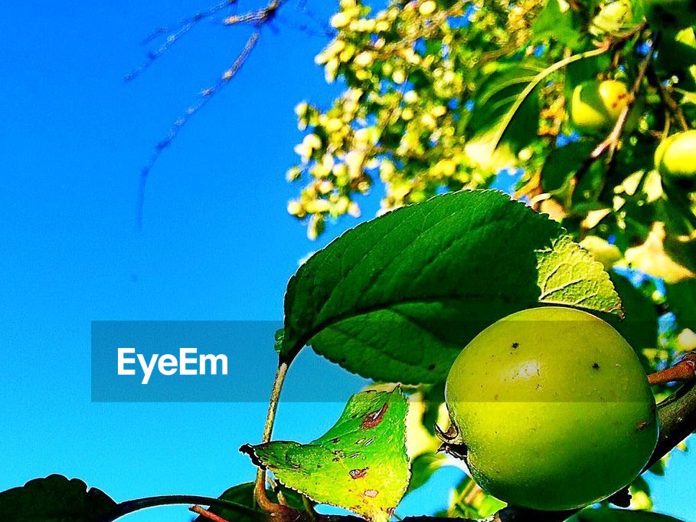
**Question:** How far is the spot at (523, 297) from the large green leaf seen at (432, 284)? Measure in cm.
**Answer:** 2.2cm.

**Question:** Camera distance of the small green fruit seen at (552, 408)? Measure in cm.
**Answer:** 26.3cm.

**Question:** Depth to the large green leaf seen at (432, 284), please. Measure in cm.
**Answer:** 28.8cm.

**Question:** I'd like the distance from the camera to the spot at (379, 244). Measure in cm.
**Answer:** 28.5cm.

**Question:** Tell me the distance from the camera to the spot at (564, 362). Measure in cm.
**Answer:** 26.4cm.

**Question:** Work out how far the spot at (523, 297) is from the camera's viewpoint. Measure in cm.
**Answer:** 28.4cm.

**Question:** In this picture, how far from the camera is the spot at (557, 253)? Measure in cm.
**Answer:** 27.5cm.

